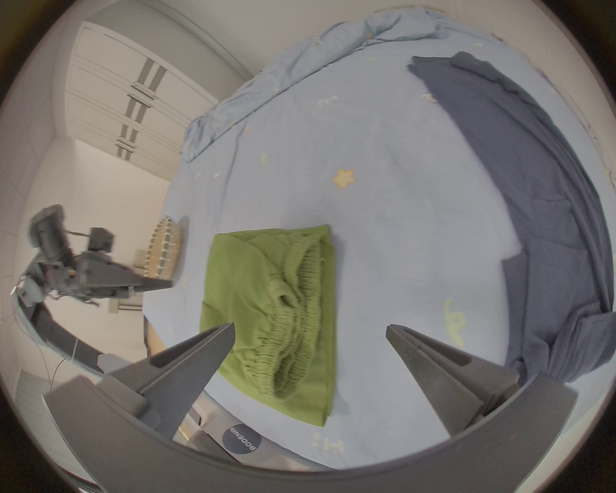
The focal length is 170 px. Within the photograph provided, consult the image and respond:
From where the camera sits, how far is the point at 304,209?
0.258 m

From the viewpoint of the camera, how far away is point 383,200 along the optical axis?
0.198 meters

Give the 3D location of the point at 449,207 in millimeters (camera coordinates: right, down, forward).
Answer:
(165, -46, 153)

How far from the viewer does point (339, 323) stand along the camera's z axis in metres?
0.189

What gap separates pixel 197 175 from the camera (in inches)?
24.30

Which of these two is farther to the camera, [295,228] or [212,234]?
[212,234]

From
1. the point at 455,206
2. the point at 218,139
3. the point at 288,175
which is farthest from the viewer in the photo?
the point at 218,139

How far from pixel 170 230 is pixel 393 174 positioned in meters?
0.629

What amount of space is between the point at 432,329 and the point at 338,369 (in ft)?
0.386

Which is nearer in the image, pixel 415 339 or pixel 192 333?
pixel 415 339

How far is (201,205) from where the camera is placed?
0.482 m

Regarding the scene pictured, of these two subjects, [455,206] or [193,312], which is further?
[193,312]

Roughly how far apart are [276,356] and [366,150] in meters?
0.306

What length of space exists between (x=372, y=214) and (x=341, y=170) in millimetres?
92

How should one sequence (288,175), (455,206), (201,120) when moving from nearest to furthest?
(455,206) → (288,175) → (201,120)

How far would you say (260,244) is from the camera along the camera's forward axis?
0.741 feet

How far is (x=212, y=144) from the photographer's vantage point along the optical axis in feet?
2.086

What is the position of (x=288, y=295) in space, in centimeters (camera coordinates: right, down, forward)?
(-2.1, 5.5, 18.3)

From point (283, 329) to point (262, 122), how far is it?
551 millimetres

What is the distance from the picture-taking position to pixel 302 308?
18.6 cm

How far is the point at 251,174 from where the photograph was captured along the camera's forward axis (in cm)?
36.6

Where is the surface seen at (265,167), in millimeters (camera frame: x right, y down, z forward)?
(-94, -178, 345)

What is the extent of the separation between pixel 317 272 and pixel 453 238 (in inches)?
6.31
